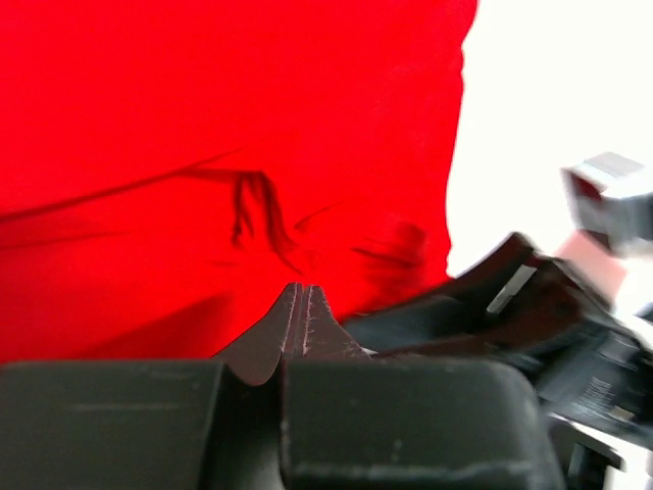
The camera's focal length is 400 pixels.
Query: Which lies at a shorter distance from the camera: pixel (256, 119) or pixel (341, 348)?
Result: Pixel (341, 348).
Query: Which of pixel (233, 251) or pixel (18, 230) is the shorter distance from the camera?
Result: Pixel (18, 230) is closest.
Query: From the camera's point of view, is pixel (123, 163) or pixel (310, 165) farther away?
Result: Pixel (310, 165) is more distant.
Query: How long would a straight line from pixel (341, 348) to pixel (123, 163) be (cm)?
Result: Roughly 10.1 cm.
